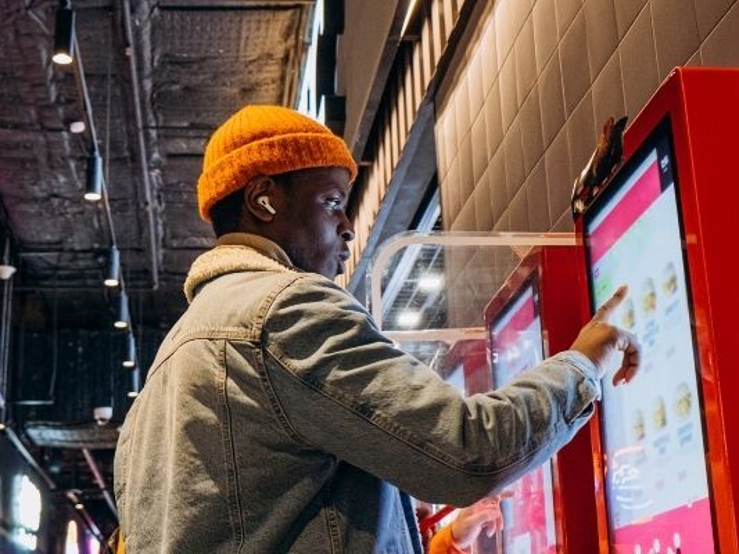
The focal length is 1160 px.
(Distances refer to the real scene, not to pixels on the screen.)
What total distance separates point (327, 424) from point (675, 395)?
17.4 inches

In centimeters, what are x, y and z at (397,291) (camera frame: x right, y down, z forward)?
(6, 3, 263)

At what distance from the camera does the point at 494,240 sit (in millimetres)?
2168

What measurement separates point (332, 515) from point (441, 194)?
288cm

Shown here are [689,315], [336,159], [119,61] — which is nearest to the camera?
[689,315]

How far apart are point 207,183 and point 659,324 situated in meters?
0.69

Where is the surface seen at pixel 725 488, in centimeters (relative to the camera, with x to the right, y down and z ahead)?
(39, 23, 130)

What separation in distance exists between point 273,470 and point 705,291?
0.57 m

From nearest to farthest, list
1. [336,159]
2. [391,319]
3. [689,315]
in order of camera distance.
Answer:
1. [689,315]
2. [336,159]
3. [391,319]

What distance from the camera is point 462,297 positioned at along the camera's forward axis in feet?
8.98

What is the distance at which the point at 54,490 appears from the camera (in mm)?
19052

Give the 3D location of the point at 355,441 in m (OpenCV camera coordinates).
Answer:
(-0.02, 0.20, 1.41)

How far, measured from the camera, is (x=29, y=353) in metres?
14.1

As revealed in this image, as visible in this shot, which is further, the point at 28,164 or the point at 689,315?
the point at 28,164

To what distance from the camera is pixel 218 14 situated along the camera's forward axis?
767cm

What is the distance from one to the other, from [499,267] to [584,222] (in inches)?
22.7

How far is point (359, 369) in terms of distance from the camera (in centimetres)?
142

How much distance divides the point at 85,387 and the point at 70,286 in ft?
4.34

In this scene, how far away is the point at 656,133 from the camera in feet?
4.96

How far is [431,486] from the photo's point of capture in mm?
1404

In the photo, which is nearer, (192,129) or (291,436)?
(291,436)

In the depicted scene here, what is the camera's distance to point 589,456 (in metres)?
1.99

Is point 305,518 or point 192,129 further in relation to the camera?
point 192,129
